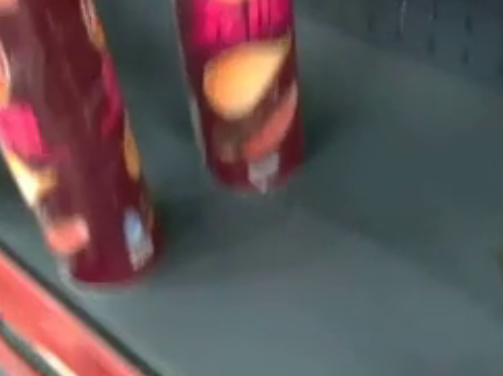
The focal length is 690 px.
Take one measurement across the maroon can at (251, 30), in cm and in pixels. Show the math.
Actual size: about 5.5 cm
Endpoints: (181, 40), (292, 25)
Size in pixels = sqrt((292 - 181)^2 + (40 - 25)^2) = 112 px
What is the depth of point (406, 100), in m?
0.442
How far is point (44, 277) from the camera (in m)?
0.407
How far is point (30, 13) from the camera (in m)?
0.239
